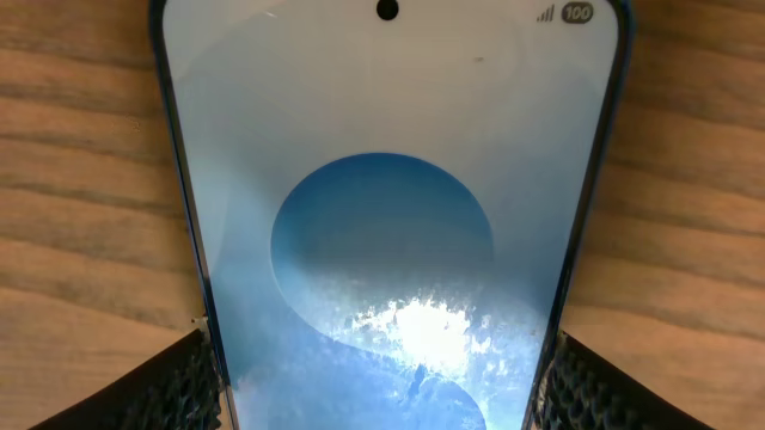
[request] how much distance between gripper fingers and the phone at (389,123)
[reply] 5.8 cm
